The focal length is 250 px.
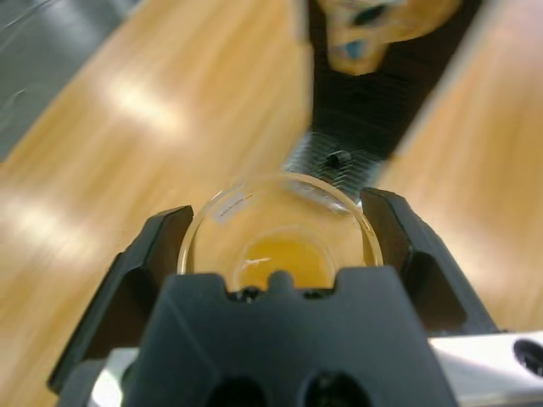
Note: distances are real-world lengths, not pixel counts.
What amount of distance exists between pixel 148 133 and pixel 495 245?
1.251 feet

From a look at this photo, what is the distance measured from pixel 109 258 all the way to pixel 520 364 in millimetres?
306

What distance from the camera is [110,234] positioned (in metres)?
0.267

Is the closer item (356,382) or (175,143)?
(356,382)

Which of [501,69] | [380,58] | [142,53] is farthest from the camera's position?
[142,53]

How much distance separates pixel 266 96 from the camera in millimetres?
298

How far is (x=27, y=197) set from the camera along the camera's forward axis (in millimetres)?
288

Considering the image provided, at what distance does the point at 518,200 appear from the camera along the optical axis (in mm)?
240

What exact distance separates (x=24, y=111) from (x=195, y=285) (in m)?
1.956

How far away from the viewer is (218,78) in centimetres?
31.1

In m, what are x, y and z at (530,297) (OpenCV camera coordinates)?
(0.224, 0.068, 0.216)

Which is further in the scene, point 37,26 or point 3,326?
point 37,26

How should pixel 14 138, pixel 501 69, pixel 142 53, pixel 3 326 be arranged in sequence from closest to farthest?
pixel 3 326 < pixel 501 69 < pixel 142 53 < pixel 14 138

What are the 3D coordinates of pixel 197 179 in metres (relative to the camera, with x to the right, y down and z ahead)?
(-0.087, -0.044, 0.276)

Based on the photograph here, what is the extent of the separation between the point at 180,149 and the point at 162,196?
5.8cm

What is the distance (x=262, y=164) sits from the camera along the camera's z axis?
0.274 m

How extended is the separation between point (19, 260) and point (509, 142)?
53.6 centimetres

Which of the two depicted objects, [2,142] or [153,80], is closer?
[153,80]

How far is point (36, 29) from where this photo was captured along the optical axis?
59.83 inches

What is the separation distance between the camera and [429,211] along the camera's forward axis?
24.5 centimetres

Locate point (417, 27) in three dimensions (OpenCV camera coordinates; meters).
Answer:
(0.067, -0.093, 0.119)

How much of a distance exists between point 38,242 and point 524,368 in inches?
14.99

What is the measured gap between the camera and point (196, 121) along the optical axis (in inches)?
11.66
